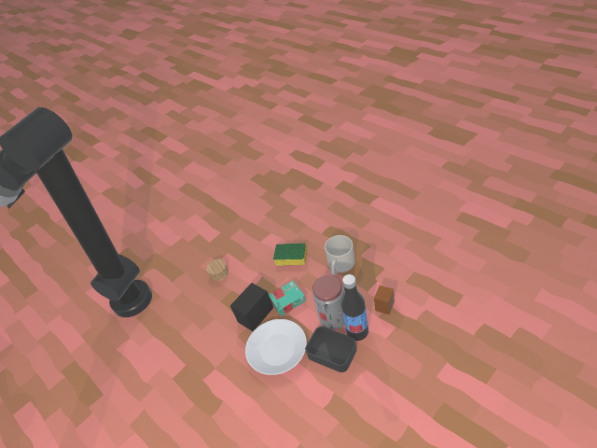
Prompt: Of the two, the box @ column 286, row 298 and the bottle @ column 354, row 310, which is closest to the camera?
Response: The bottle.

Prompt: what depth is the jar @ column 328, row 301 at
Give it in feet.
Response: 4.0 feet.

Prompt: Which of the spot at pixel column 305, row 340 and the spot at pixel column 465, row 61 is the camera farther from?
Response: The spot at pixel column 465, row 61.

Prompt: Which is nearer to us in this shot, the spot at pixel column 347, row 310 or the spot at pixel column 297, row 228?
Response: The spot at pixel column 347, row 310.

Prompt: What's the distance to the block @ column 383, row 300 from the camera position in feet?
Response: 4.2 feet.

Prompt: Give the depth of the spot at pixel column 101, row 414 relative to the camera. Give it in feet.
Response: 4.2 feet.

